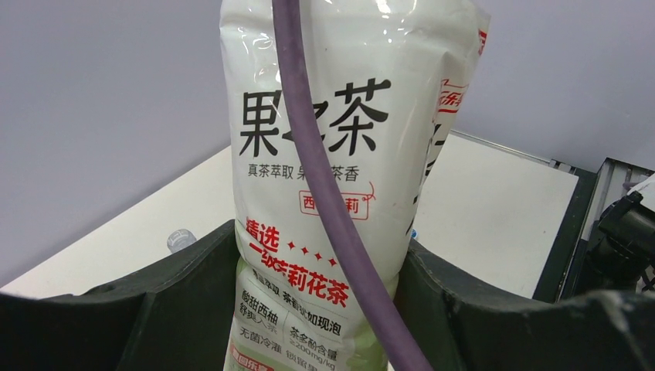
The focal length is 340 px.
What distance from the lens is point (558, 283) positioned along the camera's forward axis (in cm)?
51.1

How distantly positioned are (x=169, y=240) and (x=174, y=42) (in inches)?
17.90

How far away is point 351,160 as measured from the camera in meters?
0.088

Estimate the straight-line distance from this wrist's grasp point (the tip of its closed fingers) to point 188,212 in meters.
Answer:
0.582

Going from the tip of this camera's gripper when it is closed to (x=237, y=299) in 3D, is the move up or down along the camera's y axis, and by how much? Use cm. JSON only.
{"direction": "down", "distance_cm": 2.3}

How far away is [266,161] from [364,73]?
0.128ft

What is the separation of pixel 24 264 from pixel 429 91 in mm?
757

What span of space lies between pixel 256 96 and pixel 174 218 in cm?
62.7

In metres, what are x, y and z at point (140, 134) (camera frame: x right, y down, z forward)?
(-0.362, -0.107, 0.649)

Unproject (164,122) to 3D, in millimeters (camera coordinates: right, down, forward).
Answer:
(-329, -138, 682)

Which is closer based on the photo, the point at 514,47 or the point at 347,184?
the point at 347,184

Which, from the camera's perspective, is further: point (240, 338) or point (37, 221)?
point (37, 221)

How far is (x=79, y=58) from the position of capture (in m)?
0.523

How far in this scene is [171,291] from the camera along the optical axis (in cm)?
7.8

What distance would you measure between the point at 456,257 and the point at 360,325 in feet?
1.664

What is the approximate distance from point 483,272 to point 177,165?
0.649 m

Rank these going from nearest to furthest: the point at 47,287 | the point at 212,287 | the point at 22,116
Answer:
the point at 212,287 → the point at 22,116 → the point at 47,287

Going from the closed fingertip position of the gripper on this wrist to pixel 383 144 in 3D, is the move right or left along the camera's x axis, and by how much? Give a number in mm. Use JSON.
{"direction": "right", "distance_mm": 20}

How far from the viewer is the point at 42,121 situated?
518 millimetres

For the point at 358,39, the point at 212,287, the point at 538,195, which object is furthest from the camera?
the point at 538,195

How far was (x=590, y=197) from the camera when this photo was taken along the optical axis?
0.642 meters

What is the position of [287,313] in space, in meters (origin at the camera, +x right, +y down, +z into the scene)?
(-0.012, 0.040, 0.108)

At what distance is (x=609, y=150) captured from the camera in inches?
27.13

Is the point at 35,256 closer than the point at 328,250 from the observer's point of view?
No

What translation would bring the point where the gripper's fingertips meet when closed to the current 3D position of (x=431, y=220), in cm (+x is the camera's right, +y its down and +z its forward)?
(20.0, 4.0, 46.7)

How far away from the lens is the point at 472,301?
0.210 ft

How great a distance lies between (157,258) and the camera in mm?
586
